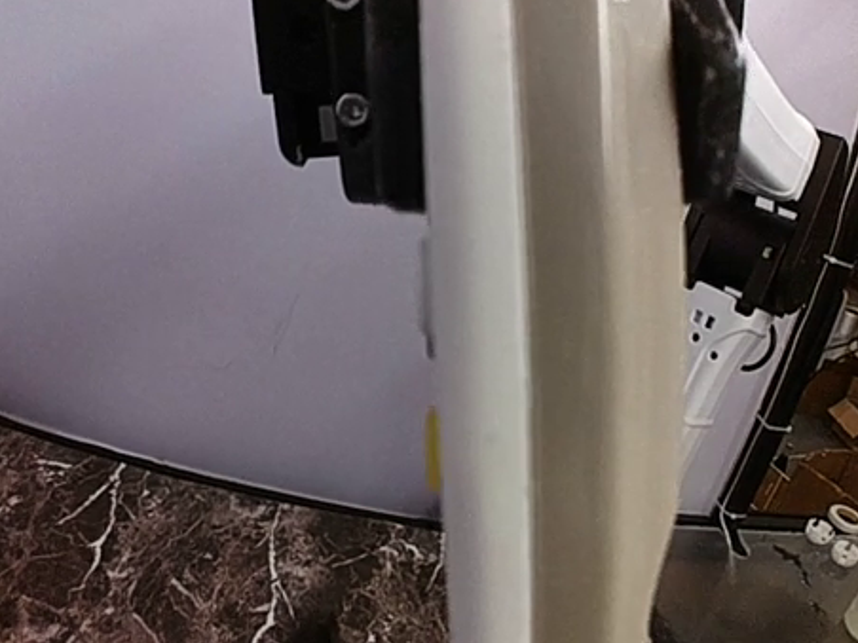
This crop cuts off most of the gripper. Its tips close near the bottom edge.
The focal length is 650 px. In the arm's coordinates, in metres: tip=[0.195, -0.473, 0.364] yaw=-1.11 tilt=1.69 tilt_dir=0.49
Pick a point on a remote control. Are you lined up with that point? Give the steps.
Remote control: pixel (538, 325)
Where the gripper would land, going straight down: (481, 634)
Gap right in the picture: about -0.009 m, after correcting for the viewing angle (in raw pixels, the point is right of the landing spot)
Gap up in the picture: about -0.023 m, after correcting for the viewing angle (in raw pixels, the point is above the landing spot)
Picture right, in the arm's axes = (cos(yaw), sin(yaw)) = (cos(-1.11), sin(-1.11)) = (0.445, -0.896)
Picture up, in the arm's axes = (-sin(yaw), cos(yaw)) = (0.896, 0.445)
Move = gap right * picture right + gap up * picture up = -0.009 * (0.445, -0.896) + (-0.023) * (0.896, 0.445) = (-0.025, -0.002) m
Target = tip + move = (0.195, -0.473) + (-0.025, -0.002) = (0.170, -0.475) m
Length of the move = sqrt((-0.025)^2 + (-0.002)^2) = 0.025 m
Lined up (within 0.02 m)? 0.025 >= 0.02, so no
